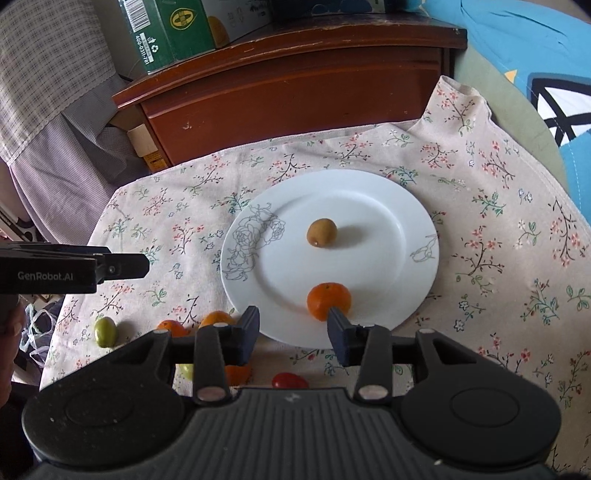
### What's the distance from my viewpoint to the brown fruit at 321,234?
[A] 14.0 centimetres [B] 25.1 centimetres [C] 45.0 centimetres
B

### The brown fruit at 321,234: how wide?
[A] 2.8 centimetres [B] 4.5 centimetres
A

### The red tomato at 282,380 vs the white plate, which is nearer the lens?
[A] the red tomato [B] the white plate
A

### For the log: distance between the red tomato at 282,380 and the white plate at 384,252?
[A] 7.8 centimetres [B] 14.3 centimetres
B

